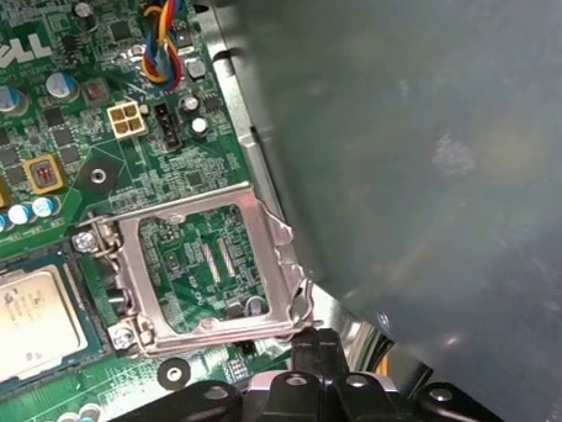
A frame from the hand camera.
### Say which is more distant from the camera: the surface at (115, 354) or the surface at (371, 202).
surface at (115, 354)

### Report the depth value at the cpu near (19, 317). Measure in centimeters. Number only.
15.8

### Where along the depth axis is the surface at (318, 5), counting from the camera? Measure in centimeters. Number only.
9.2

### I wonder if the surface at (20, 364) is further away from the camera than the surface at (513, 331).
Yes

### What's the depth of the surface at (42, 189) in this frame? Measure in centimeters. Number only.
15.5

